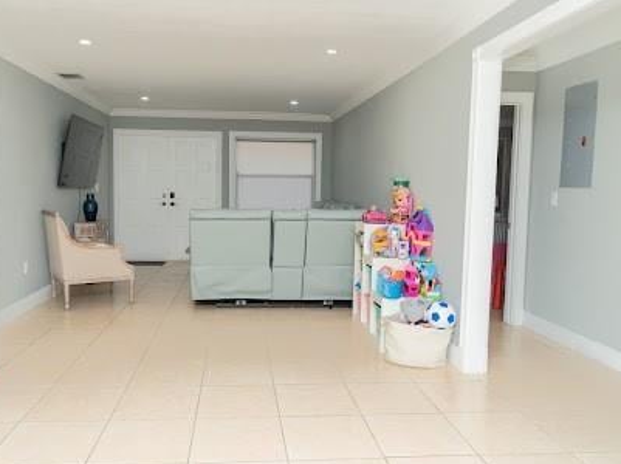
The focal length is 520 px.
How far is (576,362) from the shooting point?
3717 millimetres

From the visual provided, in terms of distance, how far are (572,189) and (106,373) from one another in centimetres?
354

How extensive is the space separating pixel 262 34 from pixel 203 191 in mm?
4347

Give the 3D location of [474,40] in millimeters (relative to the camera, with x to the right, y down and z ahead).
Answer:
(1005, -1193, 3339)

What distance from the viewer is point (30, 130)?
4500 millimetres

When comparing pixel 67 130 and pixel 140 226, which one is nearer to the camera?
pixel 67 130

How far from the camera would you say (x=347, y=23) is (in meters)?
3.58

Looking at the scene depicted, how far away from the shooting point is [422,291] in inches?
148

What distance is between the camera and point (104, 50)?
4.12m

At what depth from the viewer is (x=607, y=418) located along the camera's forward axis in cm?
281

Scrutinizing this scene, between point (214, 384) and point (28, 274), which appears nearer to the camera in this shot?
point (214, 384)

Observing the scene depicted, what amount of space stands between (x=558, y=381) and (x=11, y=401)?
317 cm

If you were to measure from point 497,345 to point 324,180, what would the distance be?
15.1 feet

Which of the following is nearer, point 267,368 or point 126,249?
point 267,368

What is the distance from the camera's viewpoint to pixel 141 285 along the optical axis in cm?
588

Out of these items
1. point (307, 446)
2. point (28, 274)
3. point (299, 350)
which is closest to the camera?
point (307, 446)

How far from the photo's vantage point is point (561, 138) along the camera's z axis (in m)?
4.21

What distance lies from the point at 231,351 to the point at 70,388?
114cm

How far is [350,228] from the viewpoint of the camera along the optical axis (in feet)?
16.1

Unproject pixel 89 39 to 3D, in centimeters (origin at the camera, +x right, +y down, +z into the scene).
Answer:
(-172, -149, 380)

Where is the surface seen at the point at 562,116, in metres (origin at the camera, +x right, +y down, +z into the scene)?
(1.90, -0.88, 4.18)

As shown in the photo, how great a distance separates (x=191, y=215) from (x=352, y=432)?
2.84 m

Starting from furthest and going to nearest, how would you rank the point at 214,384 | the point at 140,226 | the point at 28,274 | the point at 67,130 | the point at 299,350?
the point at 140,226 > the point at 67,130 > the point at 28,274 > the point at 299,350 > the point at 214,384
